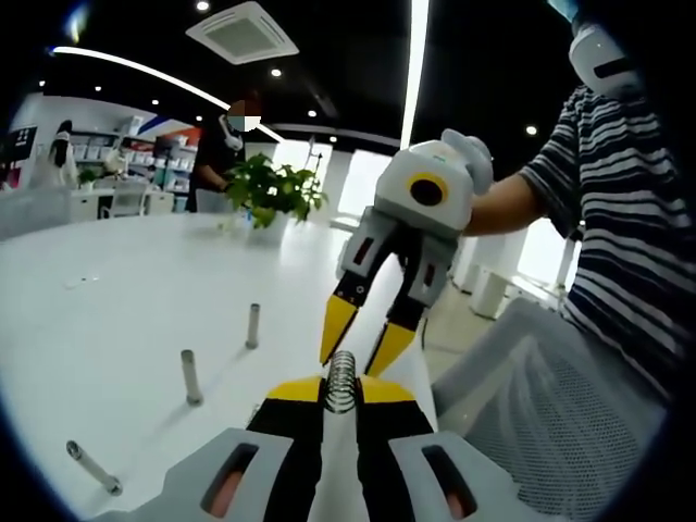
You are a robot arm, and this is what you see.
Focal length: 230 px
What is the depth separation between the potted plant near 273,190 and pixel 474,246, the farther of the two?
A) 719.1 cm
B) 1487.5 cm
C) 347.6 cm
Answer: C) 347.6 cm
distance camera pixel 480,187
A) 3.3 cm
B) 14.1 cm
C) 6.9 cm
Answer: B) 14.1 cm
checking depth order, pixel 455,95 or pixel 450,227 nearer the camera?
A) pixel 450,227
B) pixel 455,95
Answer: A) pixel 450,227
Tell me how far it is between pixel 493,425 and the potted plant near 273,190.
A) 86.5 cm
B) 42.9 cm
Answer: A) 86.5 cm
Would you say pixel 493,425 lies more than 10 cm from where the camera is?
A) No
B) Yes
Answer: B) Yes
Report the depth value at pixel 172,248.
A) 50.9 cm
B) 84.5 cm
Answer: A) 50.9 cm
the depth at pixel 325,211?
A) 1810.3 cm
B) 491.4 cm
C) 3474.7 cm
D) 943.1 cm
Answer: B) 491.4 cm
